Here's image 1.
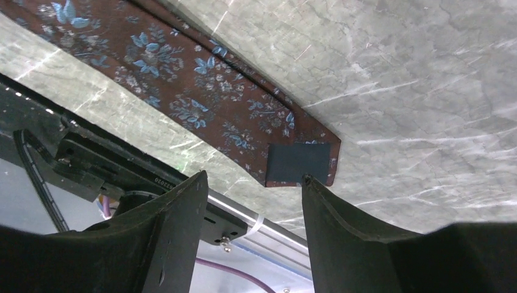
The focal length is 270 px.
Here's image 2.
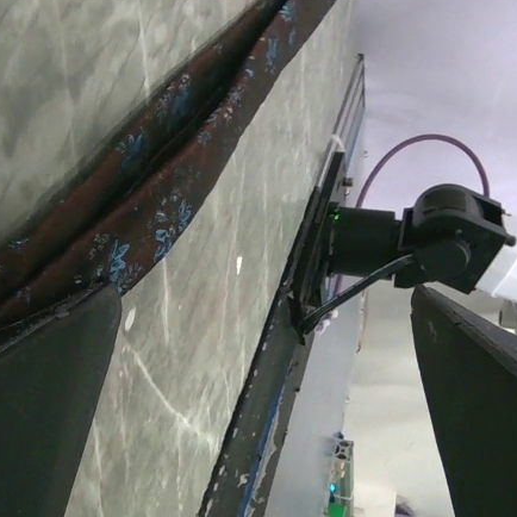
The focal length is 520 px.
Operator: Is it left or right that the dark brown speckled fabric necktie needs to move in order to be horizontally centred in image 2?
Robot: right
